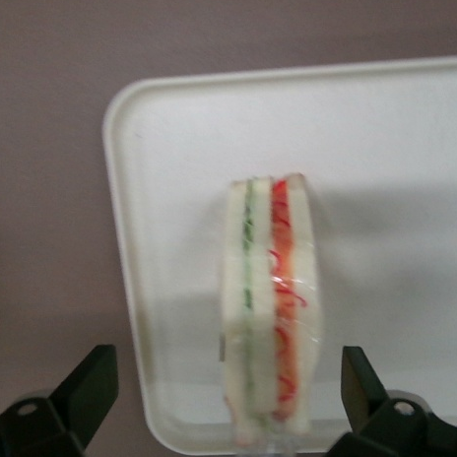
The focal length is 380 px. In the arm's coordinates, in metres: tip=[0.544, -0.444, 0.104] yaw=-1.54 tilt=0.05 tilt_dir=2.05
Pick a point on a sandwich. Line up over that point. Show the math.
Sandwich: at (270, 312)
Going straight down, the gripper lands at: (235, 336)
Error right in the picture ≈ 0.016 m
Error up in the picture ≈ 0.012 m
Picture right, in the arm's axes = (cos(yaw), sin(yaw)) = (cos(-1.54), sin(-1.54)) = (0.031, -1.000)
Picture up, in the arm's axes = (-sin(yaw), cos(yaw)) = (1.000, 0.031)
Move = error right * picture right + error up * picture up = 0.016 * (0.031, -1.000) + 0.012 * (1.000, 0.031) = (0.012, -0.016) m
New position = tip + move = (0.544, -0.444) + (0.012, -0.016) = (0.556, -0.460) m
Length of the move = sqrt(0.012^2 + (-0.016)^2) = 0.02000 m
Lined up to begin with (within 0.02 m)? 0.02000 >= 0.02, so no
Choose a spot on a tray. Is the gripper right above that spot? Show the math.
Tray: at (435, 184)
Going straight down, the gripper lands at: (235, 336)
Error right in the picture ≈ 0.122 m
Error up in the picture ≈ 0.062 m
Picture right, in the arm's axes = (cos(yaw), sin(yaw)) = (cos(-1.54), sin(-1.54)) = (0.031, -1.000)
Picture up, in the arm's axes = (-sin(yaw), cos(yaw)) = (1.000, 0.031)
Move = error right * picture right + error up * picture up = 0.122 * (0.031, -1.000) + 0.062 * (1.000, 0.031) = (0.066, -0.120) m
New position = tip + move = (0.544, -0.444) + (0.066, -0.120) = (0.610, -0.564) m
Length of the move = sqrt(0.066^2 + (-0.120)^2) = 0.137 m
Lined up (within 0.02 m)? 0.137 >= 0.02, so no
